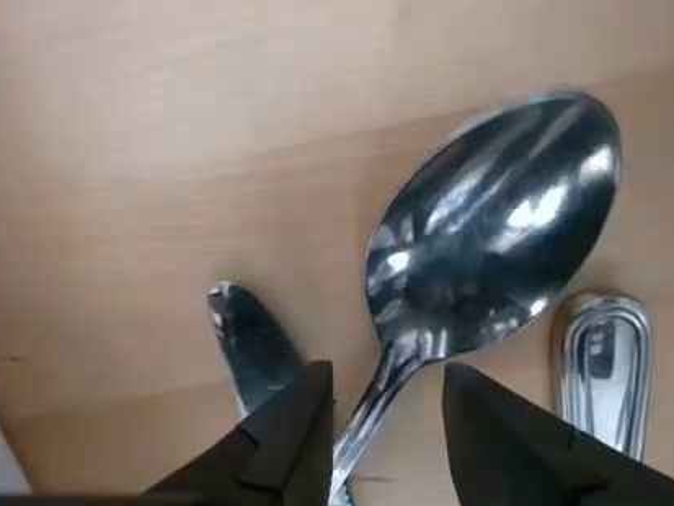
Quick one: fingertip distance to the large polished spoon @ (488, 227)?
3.7 cm
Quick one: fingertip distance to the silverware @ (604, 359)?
4.7 cm
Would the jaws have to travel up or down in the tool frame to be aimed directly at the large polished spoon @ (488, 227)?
up
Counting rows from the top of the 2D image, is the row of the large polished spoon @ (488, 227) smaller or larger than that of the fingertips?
smaller
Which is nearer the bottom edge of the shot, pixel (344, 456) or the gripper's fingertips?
pixel (344, 456)
